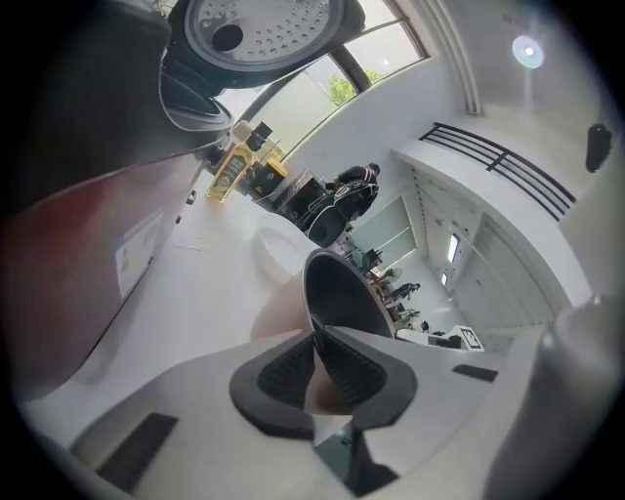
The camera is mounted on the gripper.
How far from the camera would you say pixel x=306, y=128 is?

It's roughly 210.8 cm from the lens.

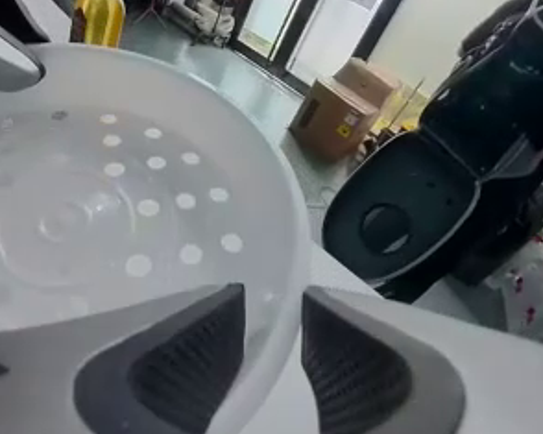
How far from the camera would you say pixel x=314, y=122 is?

It's roughly 197.3 cm from the lens.

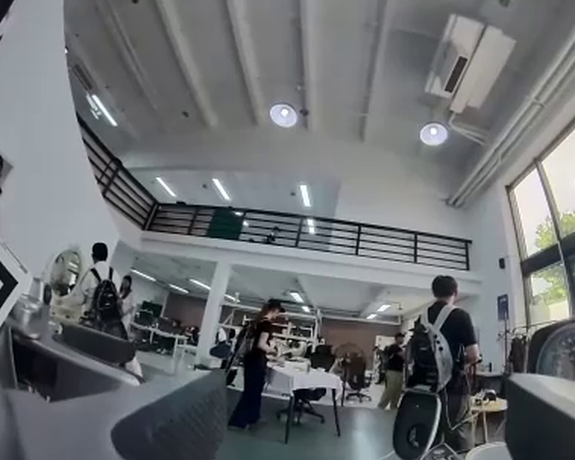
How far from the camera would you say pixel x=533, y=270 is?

It's roughly 224.0 cm from the lens.

